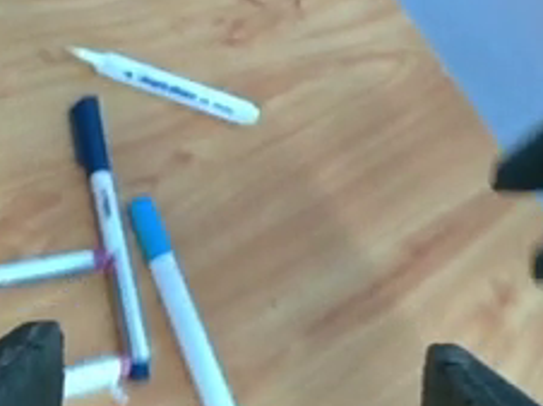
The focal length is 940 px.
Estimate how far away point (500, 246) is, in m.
0.608
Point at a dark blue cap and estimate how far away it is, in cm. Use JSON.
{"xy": [87, 123], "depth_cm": 44.5}
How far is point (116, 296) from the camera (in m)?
0.415
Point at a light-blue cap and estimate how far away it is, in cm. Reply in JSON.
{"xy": [145, 217], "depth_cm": 44.0}
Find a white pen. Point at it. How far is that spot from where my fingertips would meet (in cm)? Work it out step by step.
Where the fingertips would meet: pixel (238, 356), depth ≈ 14.9 cm
White pen: pixel (210, 99), depth ≈ 50.1 cm
Forward = object depth - fingertip depth = 50.1 - 14.9 = 35.2 cm
Right of the fingertips ≈ -1.7 cm
Down from the fingertips ≈ -9.3 cm
Total distance = √(forward² + right² + down²) = √(35.2² + (-1.7)² + (-9.3)²) = 36.4 cm
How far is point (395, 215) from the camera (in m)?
0.561
